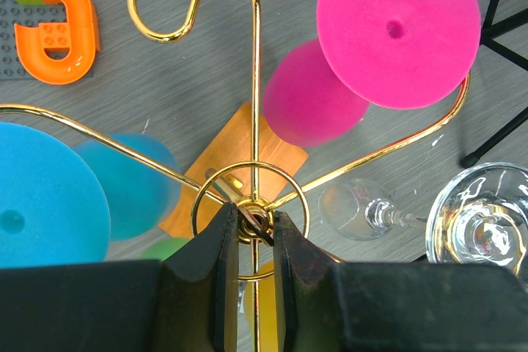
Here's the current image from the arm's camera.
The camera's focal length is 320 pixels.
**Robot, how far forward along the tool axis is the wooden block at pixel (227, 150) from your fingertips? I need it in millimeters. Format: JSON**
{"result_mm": 235}

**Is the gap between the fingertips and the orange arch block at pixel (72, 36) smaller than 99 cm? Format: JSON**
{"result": true}

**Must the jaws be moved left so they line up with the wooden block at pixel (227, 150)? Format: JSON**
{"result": true}

